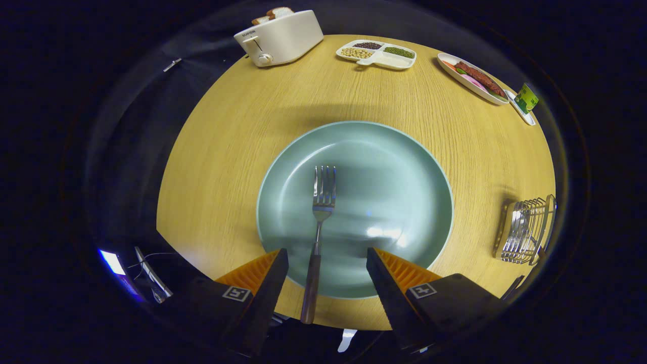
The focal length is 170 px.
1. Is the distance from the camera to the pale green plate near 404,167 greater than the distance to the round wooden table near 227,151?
No.
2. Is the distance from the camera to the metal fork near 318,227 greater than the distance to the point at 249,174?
No.
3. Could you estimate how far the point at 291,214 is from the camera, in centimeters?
17.8 centimeters.
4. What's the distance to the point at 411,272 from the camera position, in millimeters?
92 millimeters.
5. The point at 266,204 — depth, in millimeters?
170 millimeters.
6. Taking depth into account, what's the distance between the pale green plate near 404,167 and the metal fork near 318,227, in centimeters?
11.9 centimeters.
